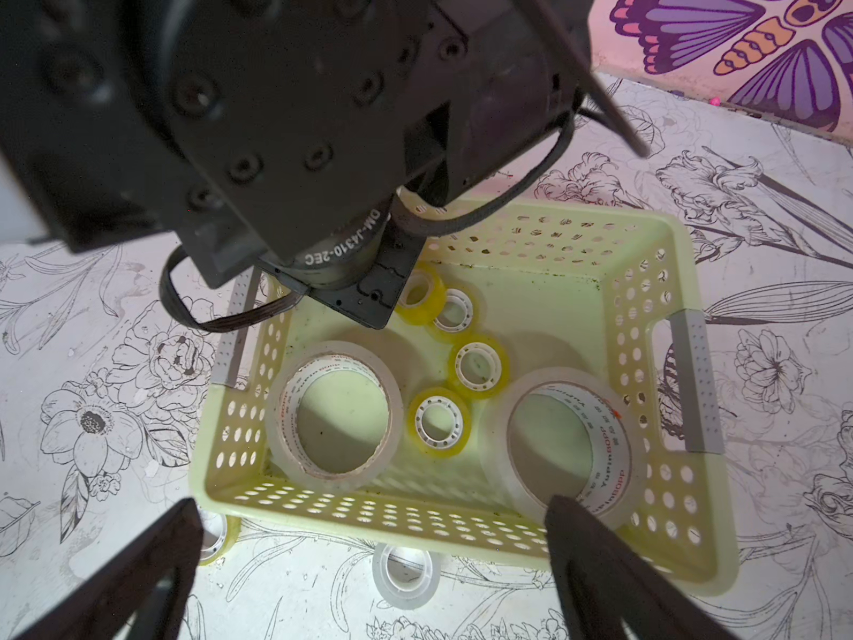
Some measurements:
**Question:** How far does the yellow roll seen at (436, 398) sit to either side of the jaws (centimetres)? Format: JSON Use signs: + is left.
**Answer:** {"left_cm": -4.6}

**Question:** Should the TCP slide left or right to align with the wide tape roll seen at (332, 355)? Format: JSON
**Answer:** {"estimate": "left"}

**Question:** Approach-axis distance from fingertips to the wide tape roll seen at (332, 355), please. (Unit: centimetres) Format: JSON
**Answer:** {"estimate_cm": 16.4}

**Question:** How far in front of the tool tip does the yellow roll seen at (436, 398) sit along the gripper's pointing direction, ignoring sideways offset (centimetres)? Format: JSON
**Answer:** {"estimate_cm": 16.5}

